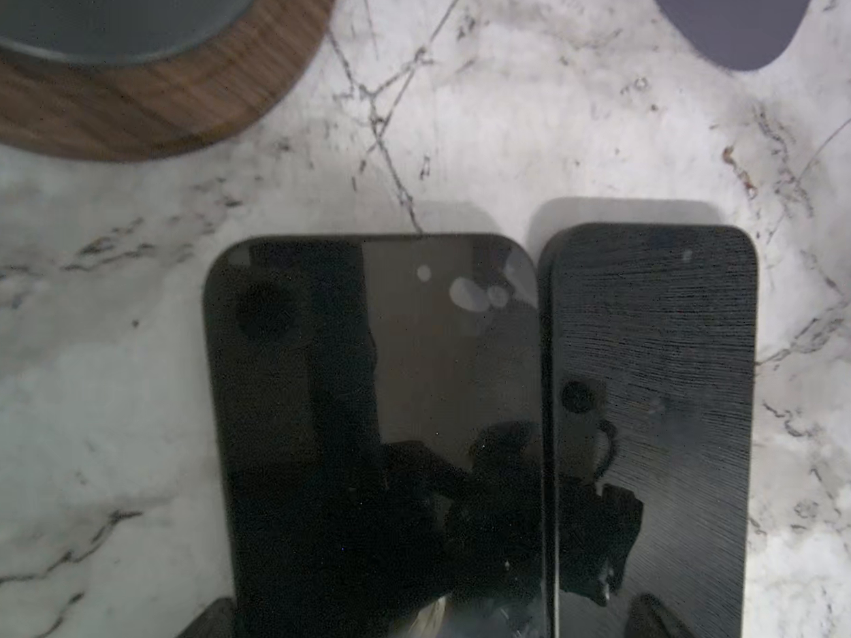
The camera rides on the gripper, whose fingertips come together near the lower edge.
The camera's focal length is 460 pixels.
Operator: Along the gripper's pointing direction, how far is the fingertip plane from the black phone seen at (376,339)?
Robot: About 2.6 centimetres along the axis.
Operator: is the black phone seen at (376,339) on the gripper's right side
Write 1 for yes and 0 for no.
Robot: 0
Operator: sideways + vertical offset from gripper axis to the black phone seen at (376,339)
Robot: It's 1.0 centimetres left and 4.9 centimetres up in the gripper's frame.
